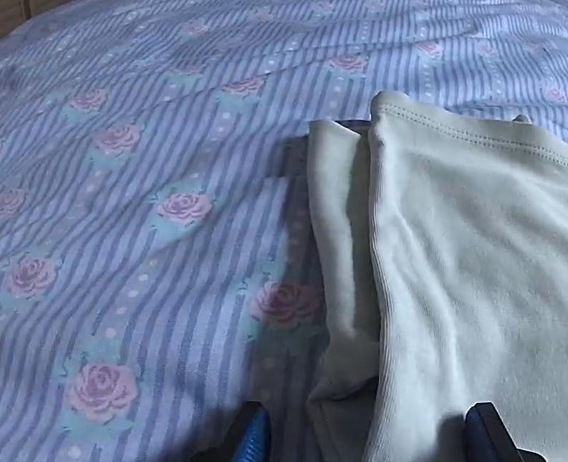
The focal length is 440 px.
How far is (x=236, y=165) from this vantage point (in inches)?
7.80

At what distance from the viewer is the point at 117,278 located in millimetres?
151

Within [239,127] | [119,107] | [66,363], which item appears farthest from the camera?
[119,107]

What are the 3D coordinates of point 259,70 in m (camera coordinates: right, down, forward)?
(-0.018, -0.103, 0.272)

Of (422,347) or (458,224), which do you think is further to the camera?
(458,224)

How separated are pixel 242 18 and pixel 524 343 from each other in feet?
1.259

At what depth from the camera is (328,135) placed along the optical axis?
187mm

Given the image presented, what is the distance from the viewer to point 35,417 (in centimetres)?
11.1

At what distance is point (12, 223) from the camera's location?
0.593 ft

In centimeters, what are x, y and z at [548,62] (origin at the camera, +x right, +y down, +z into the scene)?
(21.4, -15.4, 30.9)

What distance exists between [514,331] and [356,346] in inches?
2.06

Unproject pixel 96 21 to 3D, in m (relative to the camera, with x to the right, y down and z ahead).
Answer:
(-0.228, -0.250, 0.447)

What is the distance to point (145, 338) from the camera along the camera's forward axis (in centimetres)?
13.1

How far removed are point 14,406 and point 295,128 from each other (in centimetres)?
17.2

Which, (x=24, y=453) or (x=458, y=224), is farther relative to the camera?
(x=458, y=224)

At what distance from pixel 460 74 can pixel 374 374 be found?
0.230 m

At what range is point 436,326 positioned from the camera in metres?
0.119

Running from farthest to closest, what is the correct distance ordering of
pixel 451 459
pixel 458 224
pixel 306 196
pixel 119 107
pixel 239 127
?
pixel 119 107, pixel 239 127, pixel 306 196, pixel 458 224, pixel 451 459

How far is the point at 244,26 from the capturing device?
0.375 m

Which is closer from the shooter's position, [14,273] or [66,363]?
[66,363]

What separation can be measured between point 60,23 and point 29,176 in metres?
0.428

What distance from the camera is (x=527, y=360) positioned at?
11.4cm

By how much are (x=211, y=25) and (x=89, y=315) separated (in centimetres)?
32.9
